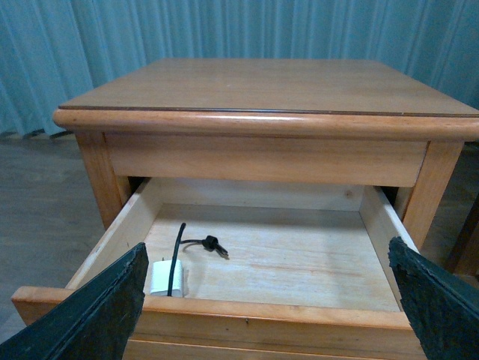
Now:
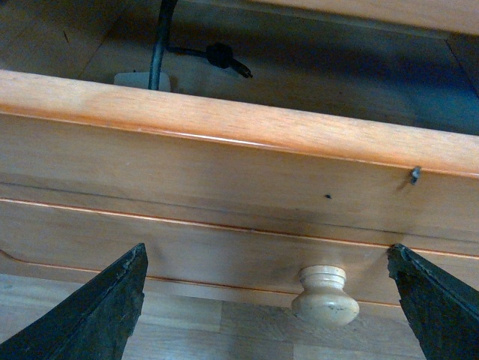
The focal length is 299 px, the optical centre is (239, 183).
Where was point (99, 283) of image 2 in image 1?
on the gripper
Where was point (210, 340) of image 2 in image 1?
out of view
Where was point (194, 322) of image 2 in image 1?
out of view
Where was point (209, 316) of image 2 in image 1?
out of view
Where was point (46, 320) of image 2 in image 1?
on the gripper
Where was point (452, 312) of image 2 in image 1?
on the gripper
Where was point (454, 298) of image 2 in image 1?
on the gripper
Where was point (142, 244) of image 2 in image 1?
on the gripper
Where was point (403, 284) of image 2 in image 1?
on the gripper
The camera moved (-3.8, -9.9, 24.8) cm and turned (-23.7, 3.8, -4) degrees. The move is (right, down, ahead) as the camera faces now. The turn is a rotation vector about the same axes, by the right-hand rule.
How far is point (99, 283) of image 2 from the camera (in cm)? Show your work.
Match in image 1: it moves with the camera, so can't triangulate
Estimated depth ~ 7.7 cm
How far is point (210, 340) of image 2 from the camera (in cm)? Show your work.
Match in image 1: out of view, so can't triangulate
Estimated depth ~ 40.1 cm
